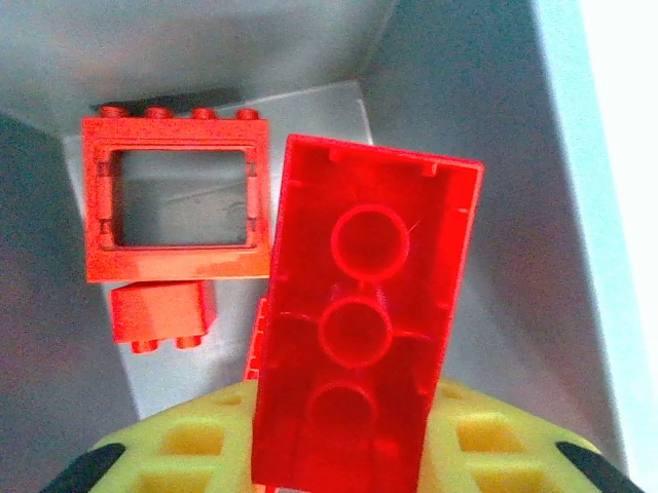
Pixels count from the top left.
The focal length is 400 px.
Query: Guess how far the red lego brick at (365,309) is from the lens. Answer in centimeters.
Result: 6.1 centimeters.
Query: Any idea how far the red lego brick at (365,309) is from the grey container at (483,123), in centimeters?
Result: 6.3 centimeters.
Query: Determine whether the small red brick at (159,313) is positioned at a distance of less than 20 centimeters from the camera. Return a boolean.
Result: True
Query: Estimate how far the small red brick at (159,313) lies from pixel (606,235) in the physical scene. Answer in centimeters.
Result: 13.3 centimeters.
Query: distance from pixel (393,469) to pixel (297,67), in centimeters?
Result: 14.4 centimeters.
